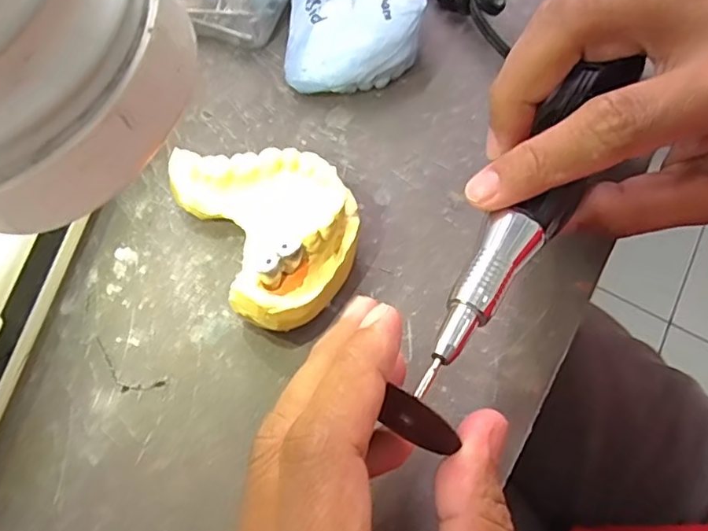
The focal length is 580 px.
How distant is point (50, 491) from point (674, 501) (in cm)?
41.7

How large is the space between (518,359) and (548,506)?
29.3 centimetres

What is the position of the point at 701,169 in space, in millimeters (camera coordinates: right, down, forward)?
(114, -32, 194)

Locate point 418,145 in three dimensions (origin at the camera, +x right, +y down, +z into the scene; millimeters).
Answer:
(27, -51, 249)

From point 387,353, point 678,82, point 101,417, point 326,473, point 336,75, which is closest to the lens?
point 326,473

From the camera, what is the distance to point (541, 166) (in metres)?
0.170

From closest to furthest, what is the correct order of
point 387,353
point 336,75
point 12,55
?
point 12,55, point 387,353, point 336,75

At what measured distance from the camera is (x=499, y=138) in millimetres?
189

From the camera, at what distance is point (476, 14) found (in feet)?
0.863

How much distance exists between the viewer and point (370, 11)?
9.50 inches

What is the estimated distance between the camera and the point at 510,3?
0.292m

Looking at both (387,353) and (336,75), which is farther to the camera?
(336,75)

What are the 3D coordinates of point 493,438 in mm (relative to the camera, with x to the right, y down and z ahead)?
(35, 44, 148)

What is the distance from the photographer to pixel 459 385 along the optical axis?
0.673 feet

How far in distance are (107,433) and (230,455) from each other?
41 mm

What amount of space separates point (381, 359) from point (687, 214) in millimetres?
130

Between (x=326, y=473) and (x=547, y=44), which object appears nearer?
(x=326, y=473)

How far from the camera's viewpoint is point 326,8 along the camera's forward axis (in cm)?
24.4

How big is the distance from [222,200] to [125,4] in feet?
0.373

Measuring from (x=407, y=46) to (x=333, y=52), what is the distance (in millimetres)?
33

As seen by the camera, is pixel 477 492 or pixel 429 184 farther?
pixel 429 184

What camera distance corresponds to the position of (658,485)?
1.407ft

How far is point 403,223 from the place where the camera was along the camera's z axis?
0.759 feet
